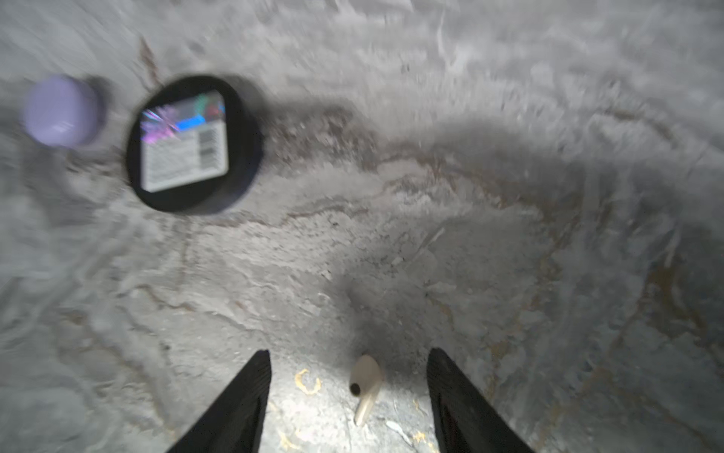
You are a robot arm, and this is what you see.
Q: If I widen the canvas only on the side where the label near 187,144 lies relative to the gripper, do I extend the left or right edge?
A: left
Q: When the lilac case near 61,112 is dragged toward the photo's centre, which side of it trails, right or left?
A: left
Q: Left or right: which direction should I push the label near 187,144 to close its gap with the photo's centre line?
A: right
